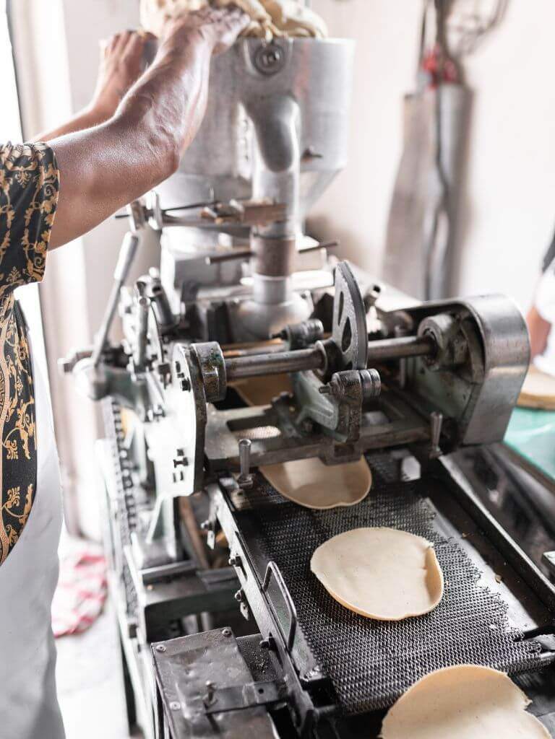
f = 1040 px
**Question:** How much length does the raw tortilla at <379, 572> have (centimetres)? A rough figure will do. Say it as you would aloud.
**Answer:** Fourteen centimetres.

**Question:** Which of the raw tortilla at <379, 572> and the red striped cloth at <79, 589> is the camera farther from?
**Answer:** The red striped cloth.

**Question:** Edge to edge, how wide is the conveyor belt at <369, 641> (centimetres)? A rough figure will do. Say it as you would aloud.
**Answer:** Twenty-two centimetres.

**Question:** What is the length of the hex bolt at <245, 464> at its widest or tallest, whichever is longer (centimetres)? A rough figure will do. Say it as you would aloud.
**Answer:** Five centimetres.

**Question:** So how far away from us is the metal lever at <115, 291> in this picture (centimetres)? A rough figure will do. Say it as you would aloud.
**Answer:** One hundred forty-two centimetres.

